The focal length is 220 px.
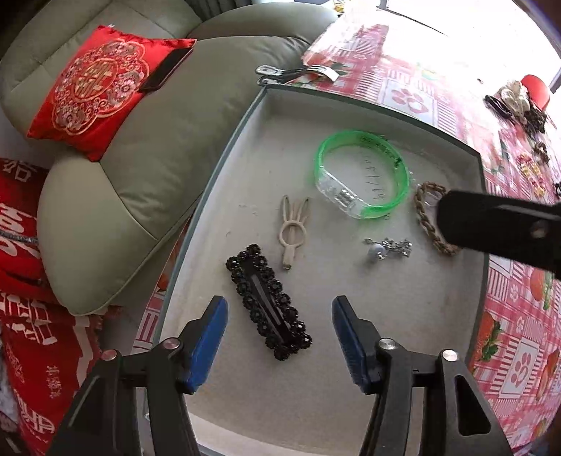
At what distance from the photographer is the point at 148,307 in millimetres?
132

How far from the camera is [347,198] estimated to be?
0.149 m

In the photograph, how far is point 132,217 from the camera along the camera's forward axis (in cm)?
30.4

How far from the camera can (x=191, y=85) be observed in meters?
0.359

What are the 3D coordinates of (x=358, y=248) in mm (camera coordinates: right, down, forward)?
(55, 14, 150)

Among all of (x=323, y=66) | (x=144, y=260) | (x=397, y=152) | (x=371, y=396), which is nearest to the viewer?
(x=371, y=396)

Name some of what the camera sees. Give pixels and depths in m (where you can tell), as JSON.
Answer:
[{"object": "small silver charm", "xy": [388, 247], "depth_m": 0.146}, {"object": "grey sofa", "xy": [140, 169], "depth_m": 0.323}, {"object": "beige rabbit-shaped clip", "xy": [293, 228], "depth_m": 0.157}, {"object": "metal clip", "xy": [295, 73], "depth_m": 0.226}, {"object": "red cushion", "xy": [95, 86]}, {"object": "green bangle", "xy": [362, 174]}]

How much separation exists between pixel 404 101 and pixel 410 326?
0.232 m

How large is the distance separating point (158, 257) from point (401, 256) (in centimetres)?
37.1

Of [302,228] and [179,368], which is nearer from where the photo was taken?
[179,368]

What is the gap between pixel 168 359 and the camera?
0.061 metres

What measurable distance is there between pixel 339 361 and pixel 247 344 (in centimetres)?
6.4

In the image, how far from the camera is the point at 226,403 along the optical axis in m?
0.124

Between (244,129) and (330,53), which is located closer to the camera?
(244,129)

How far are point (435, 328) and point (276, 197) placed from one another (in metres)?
0.161

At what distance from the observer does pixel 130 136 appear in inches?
13.94

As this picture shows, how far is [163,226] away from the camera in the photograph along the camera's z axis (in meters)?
0.336

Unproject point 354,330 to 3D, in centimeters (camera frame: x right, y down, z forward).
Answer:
(3.0, 4.0, 7.9)
